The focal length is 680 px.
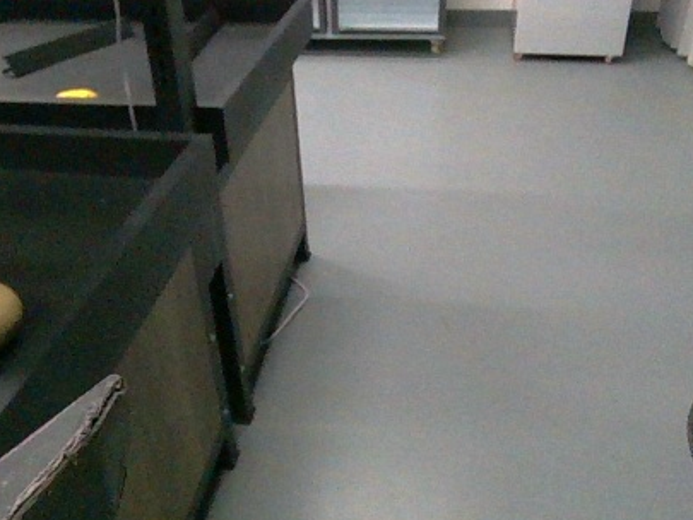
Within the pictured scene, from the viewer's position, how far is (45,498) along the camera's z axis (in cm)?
7.6

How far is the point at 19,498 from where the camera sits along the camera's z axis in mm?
73

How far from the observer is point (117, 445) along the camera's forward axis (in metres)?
0.095

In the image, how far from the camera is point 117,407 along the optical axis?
9.5cm

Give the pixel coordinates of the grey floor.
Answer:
(491, 346)
